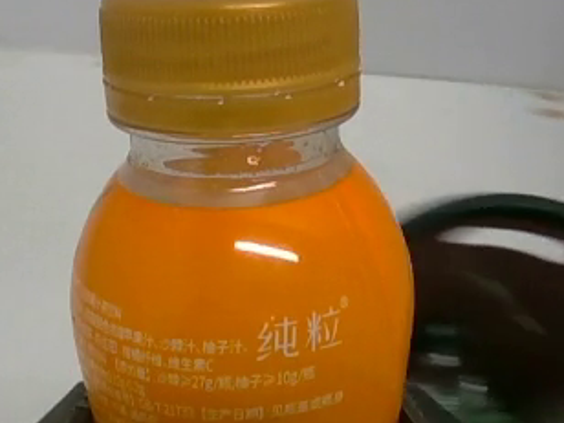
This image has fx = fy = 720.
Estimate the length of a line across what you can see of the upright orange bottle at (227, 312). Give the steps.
Real size ≈ 5.4 cm
Edges: (72, 312), (411, 312)
Apparent size = 411 - 72 = 339 px
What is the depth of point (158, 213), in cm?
10.3
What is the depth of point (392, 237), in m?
0.114
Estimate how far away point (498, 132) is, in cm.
64.2
